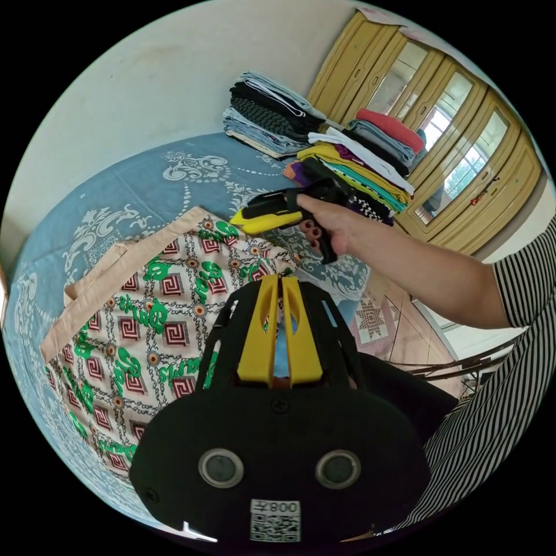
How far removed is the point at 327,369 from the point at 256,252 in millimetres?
311

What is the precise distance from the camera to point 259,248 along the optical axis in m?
0.350

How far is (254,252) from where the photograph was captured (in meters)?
0.347

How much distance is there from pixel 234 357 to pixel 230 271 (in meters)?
0.255

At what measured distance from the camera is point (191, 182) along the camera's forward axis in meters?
0.425

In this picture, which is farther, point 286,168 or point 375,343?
point 375,343

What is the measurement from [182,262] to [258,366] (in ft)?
0.974

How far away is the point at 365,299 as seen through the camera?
4.348ft

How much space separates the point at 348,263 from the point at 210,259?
36.6 cm

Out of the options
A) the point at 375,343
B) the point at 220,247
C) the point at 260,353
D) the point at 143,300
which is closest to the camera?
the point at 260,353

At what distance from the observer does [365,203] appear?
49.8cm

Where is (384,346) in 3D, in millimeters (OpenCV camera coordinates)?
(898, 540, 1169)

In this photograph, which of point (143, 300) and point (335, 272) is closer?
point (143, 300)

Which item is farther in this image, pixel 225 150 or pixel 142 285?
pixel 225 150

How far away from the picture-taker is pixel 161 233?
11.85 inches

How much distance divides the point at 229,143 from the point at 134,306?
0.863 meters

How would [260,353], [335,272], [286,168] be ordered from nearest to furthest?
[260,353] < [335,272] < [286,168]

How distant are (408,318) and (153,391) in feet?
6.672

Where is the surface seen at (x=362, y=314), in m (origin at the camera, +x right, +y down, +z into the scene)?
(0.685, 0.260, 1.249)

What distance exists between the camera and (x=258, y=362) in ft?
0.216

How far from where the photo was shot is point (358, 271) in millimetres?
447

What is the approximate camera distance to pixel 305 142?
630 millimetres

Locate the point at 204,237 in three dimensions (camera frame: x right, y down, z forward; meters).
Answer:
(-0.169, -0.103, 0.330)
